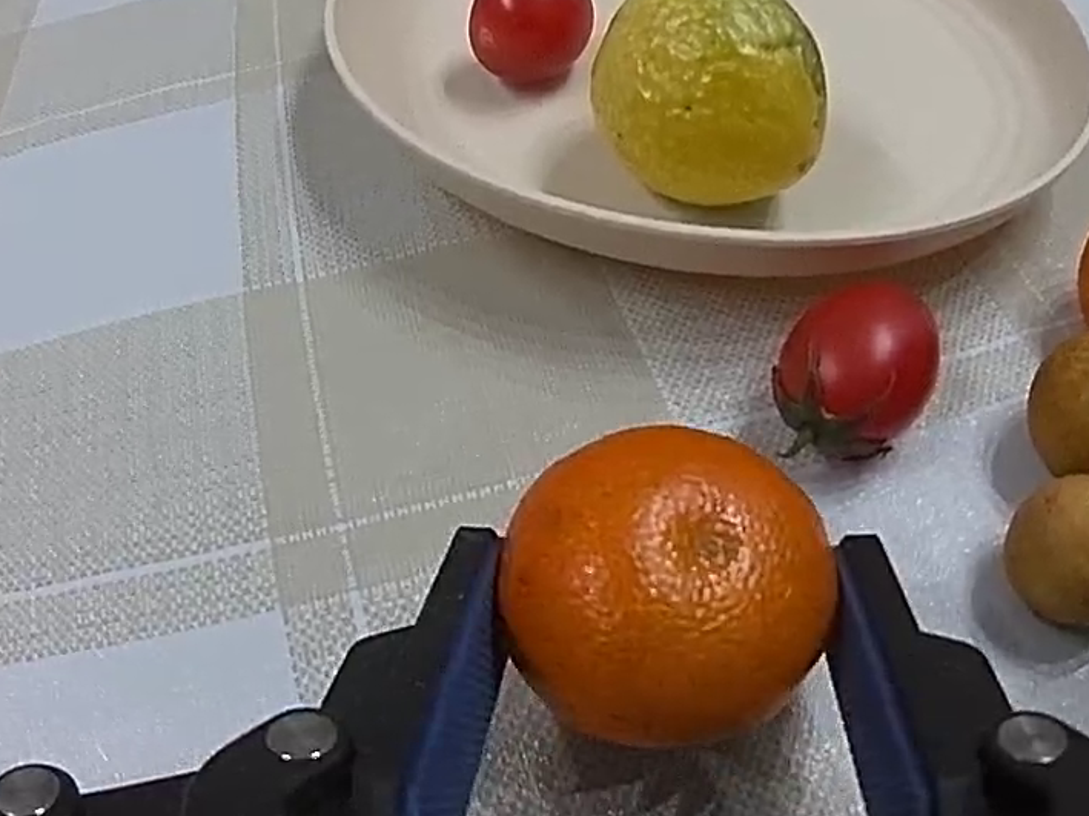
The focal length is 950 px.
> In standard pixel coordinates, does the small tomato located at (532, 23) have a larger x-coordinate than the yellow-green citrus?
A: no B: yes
A
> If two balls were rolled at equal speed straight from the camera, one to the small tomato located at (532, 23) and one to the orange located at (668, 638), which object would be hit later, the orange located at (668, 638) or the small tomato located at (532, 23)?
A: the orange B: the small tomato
B
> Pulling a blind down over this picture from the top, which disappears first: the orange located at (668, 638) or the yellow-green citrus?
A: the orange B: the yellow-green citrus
B
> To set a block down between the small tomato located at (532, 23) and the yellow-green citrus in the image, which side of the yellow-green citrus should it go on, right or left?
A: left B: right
A
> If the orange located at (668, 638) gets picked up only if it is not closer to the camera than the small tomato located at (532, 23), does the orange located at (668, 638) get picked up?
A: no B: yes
A
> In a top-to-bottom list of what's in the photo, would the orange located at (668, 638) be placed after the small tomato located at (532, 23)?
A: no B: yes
B
